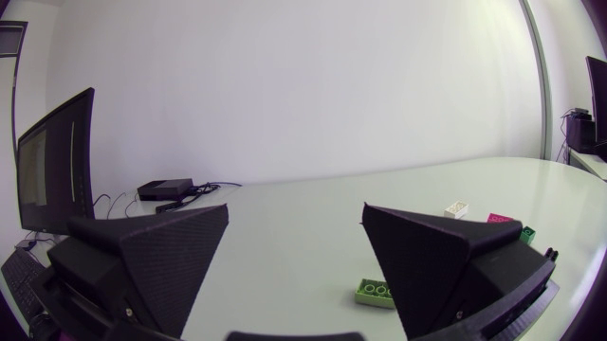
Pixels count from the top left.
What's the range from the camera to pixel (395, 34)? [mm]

The distance between the camera and pixel (395, 34) comes out to 671 mm.

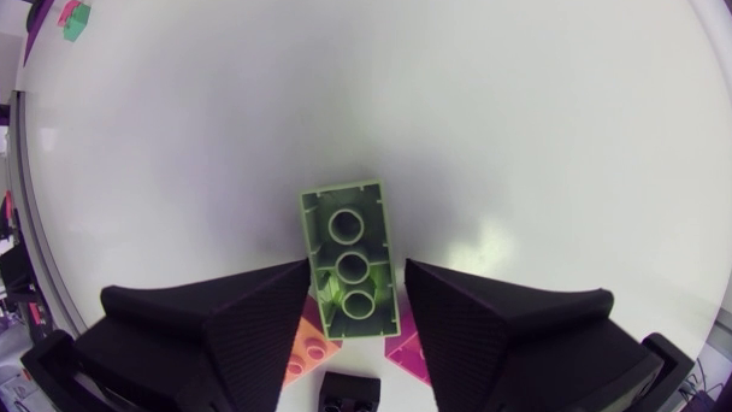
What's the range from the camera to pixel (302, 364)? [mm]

The distance between the camera and pixel (302, 364) comes out to 111 mm.

